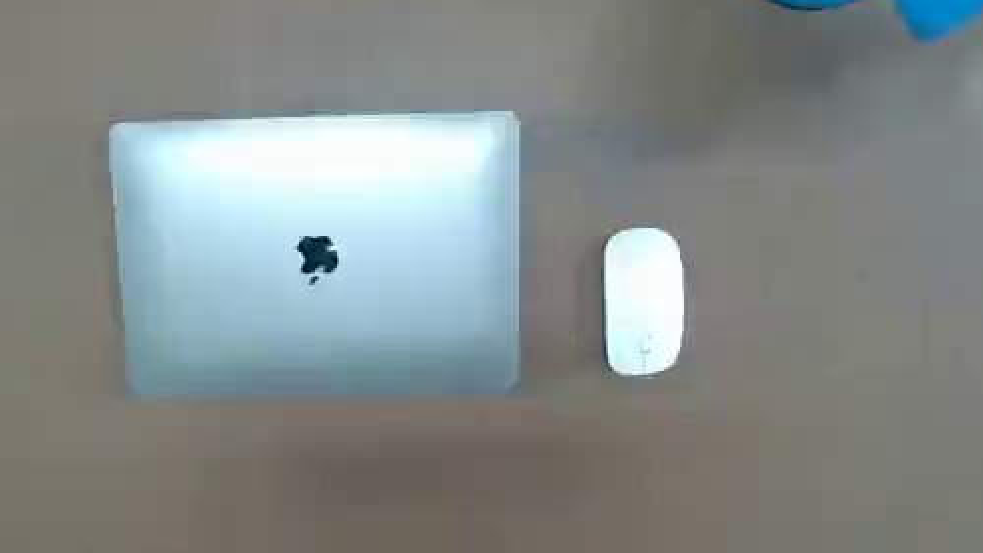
Query: What is the true length of the mouse near column 645, row 302, not its size in pixels (cm)?
Result: 11
Query: How wide should I open the fingers to get around the mouse near column 645, row 302 (cm)?
Result: 6
Query: what is distance of the mouse near column 645, row 302 to the camera
Use cm.
Result: 58
Query: How far does the camera sit from the MacBook near column 314, row 252 (cm)?
Result: 58
